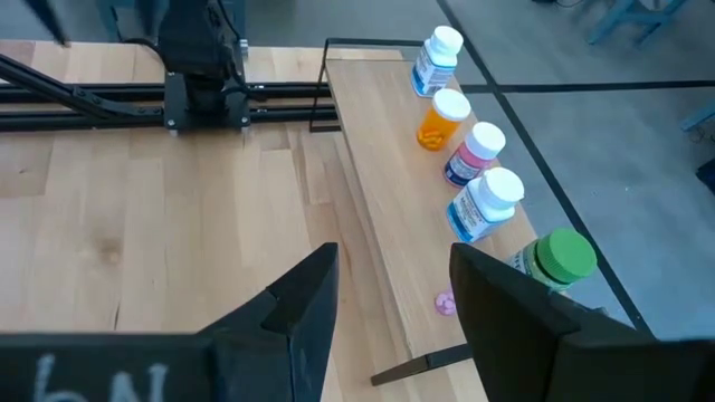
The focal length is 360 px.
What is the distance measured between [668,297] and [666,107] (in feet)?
4.914

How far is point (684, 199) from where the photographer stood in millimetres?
1917

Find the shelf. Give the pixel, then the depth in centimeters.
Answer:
(384, 212), 39.3 centimeters

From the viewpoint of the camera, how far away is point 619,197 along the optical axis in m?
1.814

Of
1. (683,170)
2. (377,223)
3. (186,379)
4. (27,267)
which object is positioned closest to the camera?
(186,379)

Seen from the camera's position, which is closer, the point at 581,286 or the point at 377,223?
the point at 377,223

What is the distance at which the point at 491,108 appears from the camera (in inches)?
77.49

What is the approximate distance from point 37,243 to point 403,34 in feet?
6.930

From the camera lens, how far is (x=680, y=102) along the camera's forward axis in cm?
243.8

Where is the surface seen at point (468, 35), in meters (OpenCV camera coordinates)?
(0.716, -1.049, 2.302)

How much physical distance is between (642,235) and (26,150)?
2.214 m

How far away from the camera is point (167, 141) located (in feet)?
1.808

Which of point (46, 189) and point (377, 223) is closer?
point (377, 223)

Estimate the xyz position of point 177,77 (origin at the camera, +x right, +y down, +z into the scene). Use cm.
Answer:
(-29.6, -19.8, 58.5)

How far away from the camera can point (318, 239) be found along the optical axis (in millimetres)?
520

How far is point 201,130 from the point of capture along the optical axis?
575 millimetres

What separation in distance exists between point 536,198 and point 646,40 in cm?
225.5

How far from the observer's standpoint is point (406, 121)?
473 mm
